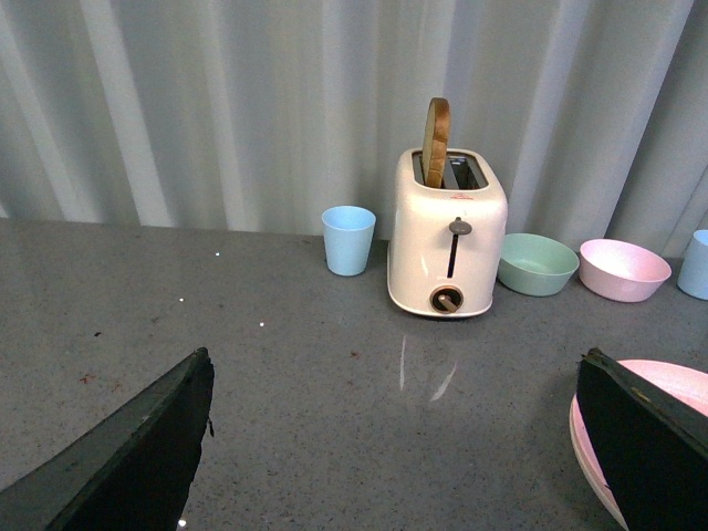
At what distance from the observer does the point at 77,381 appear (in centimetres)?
46.4

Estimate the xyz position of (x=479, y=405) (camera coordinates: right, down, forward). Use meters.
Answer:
(0.130, 0.138, 0.455)

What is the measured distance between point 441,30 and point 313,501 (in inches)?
22.30

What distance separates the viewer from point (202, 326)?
0.55 m

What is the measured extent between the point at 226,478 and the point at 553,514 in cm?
27.4

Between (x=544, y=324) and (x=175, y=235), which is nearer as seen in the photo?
(x=544, y=324)

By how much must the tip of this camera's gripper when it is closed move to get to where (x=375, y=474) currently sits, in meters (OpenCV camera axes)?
(0.010, 0.154, 0.280)

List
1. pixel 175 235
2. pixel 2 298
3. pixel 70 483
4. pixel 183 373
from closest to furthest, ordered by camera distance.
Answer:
pixel 70 483, pixel 183 373, pixel 2 298, pixel 175 235

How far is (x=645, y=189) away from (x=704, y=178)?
0.08 metres

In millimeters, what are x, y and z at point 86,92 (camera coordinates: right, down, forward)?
(-413, -277, 676)

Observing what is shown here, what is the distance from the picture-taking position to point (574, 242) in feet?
2.35

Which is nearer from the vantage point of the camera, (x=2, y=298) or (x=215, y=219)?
(x=2, y=298)

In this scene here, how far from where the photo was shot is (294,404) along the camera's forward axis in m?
0.45

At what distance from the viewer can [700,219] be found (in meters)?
0.71

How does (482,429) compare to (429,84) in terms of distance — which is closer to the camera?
(482,429)

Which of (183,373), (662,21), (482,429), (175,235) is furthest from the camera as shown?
(175,235)

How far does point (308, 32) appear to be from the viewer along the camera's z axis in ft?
1.93

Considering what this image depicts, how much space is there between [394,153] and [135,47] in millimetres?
397

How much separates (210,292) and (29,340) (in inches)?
8.45

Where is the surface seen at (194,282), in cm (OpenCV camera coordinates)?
(-22.9, 1.6, 63.2)

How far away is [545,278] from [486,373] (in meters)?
0.20

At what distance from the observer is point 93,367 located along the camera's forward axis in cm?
48.2

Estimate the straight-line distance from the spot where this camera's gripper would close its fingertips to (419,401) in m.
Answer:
0.38

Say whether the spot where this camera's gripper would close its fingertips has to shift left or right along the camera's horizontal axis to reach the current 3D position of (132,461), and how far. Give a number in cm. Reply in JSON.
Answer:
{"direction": "left", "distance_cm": 4.3}

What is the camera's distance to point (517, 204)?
69.5cm

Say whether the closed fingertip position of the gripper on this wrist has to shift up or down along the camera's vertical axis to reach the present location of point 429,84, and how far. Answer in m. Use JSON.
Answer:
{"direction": "up", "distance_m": 0.281}

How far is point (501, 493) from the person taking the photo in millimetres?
371
